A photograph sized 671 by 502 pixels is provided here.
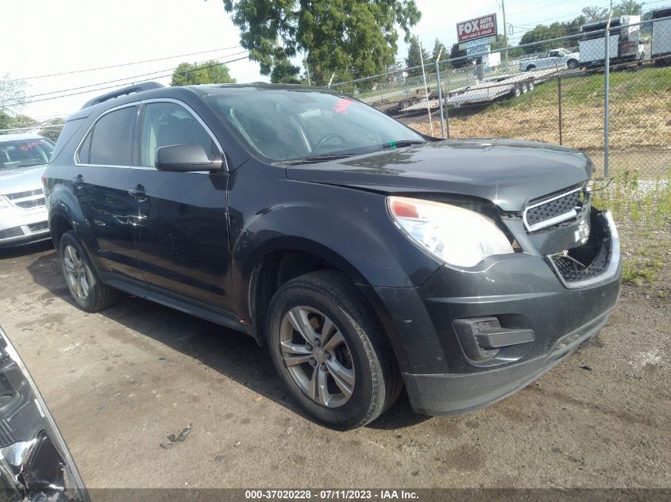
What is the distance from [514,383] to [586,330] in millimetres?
457

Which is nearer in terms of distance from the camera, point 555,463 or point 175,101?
point 555,463

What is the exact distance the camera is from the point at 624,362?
316cm

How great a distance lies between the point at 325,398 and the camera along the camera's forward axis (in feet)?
9.25

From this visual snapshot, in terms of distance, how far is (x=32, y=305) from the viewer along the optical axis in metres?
5.55

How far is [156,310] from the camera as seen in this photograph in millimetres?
4988

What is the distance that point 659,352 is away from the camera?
3.23 m

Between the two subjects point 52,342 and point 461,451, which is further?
point 52,342

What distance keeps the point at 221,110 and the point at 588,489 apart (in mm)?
2782

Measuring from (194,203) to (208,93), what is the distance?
2.61 ft

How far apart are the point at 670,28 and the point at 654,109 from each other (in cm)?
960

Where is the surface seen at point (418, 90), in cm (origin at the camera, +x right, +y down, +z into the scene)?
(275, -529, 1797)

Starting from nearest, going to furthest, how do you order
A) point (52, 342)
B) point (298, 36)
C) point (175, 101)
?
1. point (175, 101)
2. point (52, 342)
3. point (298, 36)

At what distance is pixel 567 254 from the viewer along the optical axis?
2734mm

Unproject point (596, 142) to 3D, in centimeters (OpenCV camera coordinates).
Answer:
(625, -260, 1303)

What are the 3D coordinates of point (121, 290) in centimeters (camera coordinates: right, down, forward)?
(-186, 34, 473)

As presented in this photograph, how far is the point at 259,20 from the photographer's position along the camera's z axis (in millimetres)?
26312

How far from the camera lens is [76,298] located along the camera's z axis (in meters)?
5.19

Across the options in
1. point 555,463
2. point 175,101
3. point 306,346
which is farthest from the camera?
point 175,101

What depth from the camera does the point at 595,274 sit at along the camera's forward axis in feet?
8.55

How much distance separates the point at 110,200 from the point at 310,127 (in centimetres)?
165

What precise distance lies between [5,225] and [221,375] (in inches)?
215
